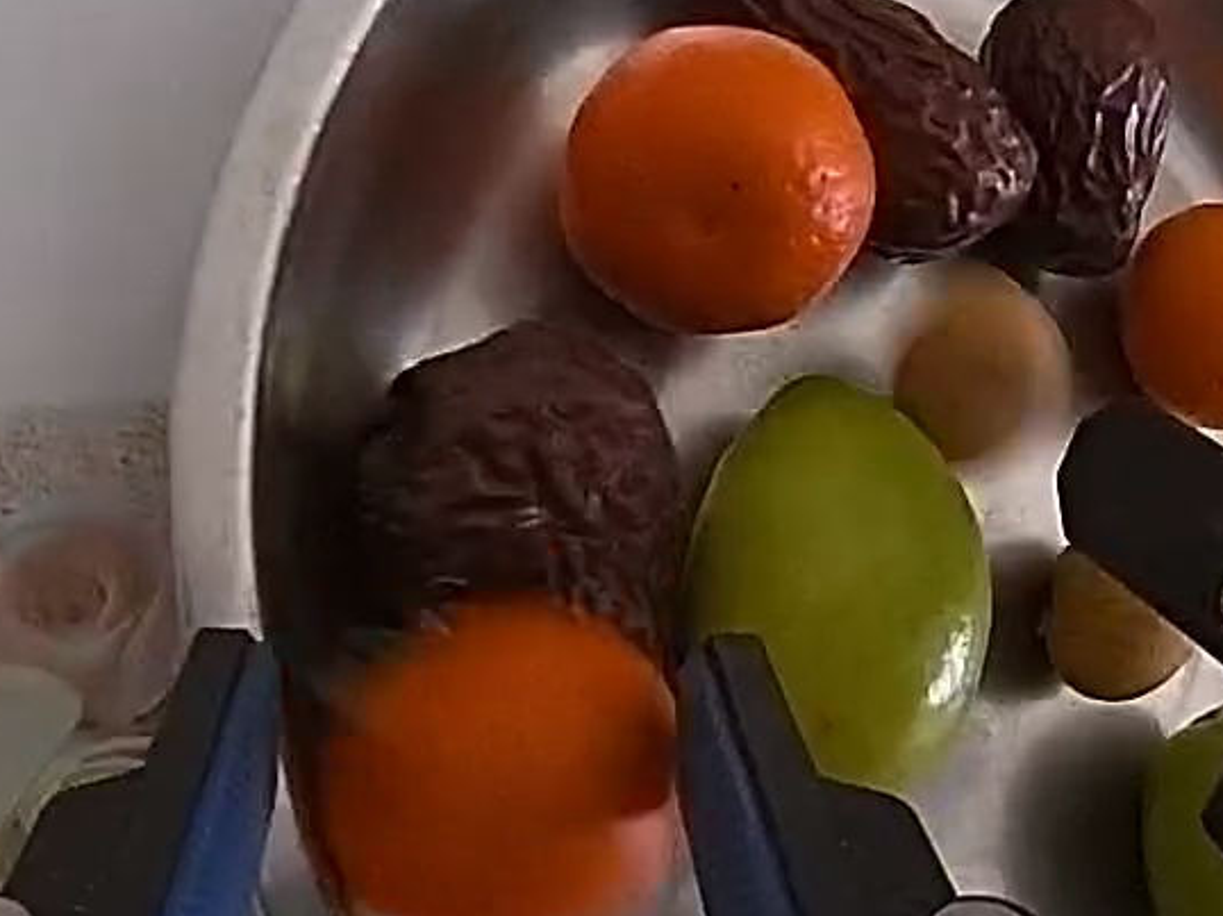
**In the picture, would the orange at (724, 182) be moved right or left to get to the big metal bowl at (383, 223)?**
left

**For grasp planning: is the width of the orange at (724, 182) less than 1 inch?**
nope

